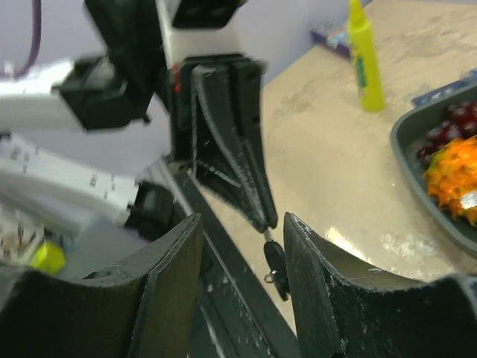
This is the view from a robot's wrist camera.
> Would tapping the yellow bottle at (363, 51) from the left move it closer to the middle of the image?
No
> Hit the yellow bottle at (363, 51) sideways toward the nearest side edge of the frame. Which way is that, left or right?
Right
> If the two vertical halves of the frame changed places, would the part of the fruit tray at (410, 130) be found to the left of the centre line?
Yes
